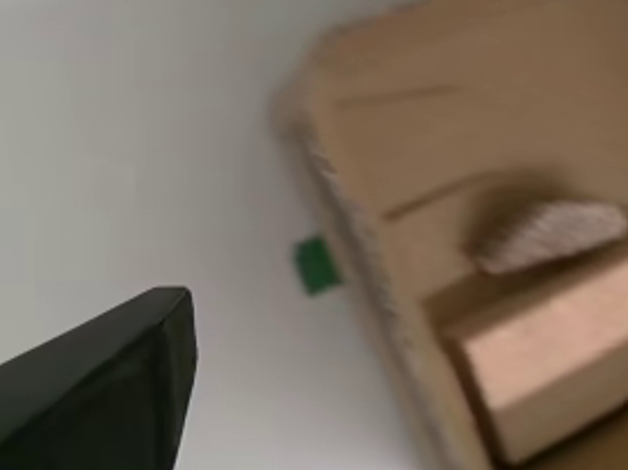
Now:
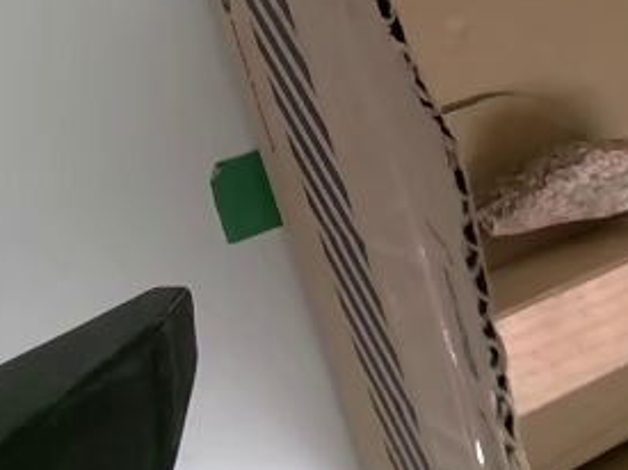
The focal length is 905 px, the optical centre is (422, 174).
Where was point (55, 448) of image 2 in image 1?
on the gripper
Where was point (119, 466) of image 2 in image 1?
on the gripper
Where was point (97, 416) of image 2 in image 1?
on the gripper
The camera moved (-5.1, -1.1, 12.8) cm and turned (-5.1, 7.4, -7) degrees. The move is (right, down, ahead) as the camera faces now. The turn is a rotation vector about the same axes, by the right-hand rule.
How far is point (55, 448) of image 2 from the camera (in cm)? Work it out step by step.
In image 1: it moves with the camera, so can't triangulate
Depth by eye ≈ 7.4 cm
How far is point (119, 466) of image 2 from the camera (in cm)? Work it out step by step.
In image 1: it moves with the camera, so can't triangulate
Depth by eye ≈ 8.6 cm
